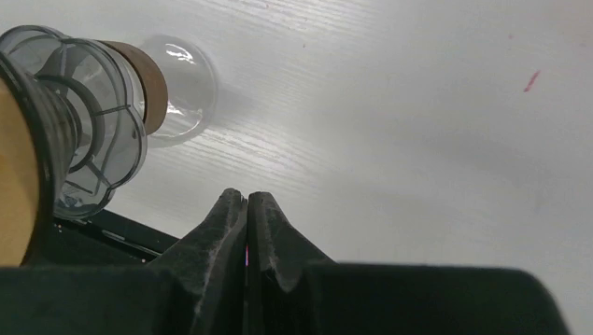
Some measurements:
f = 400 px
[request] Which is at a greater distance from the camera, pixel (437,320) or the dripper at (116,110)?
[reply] the dripper at (116,110)
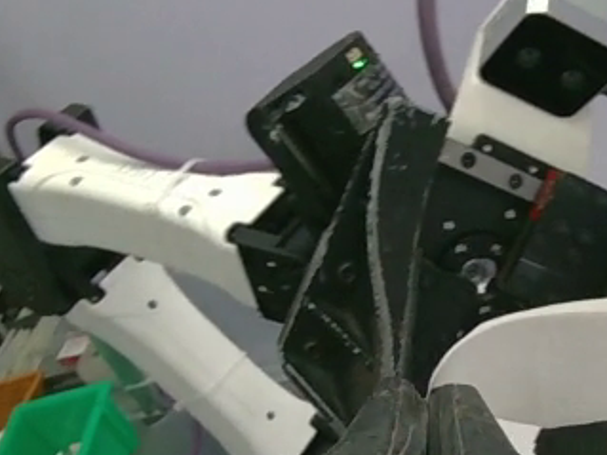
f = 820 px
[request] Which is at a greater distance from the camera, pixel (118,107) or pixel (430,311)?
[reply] pixel (118,107)
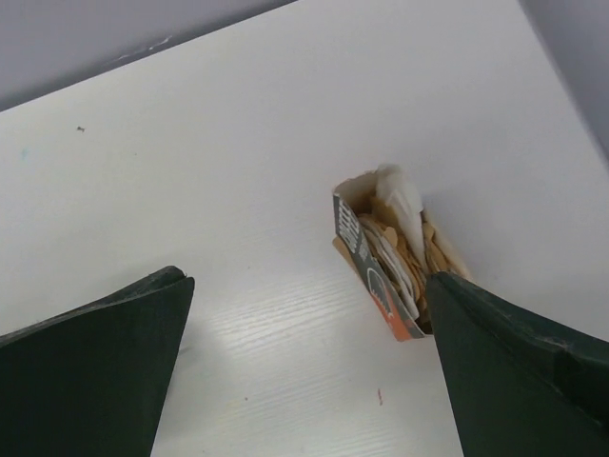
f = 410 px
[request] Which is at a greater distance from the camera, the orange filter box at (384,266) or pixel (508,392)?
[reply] the orange filter box at (384,266)
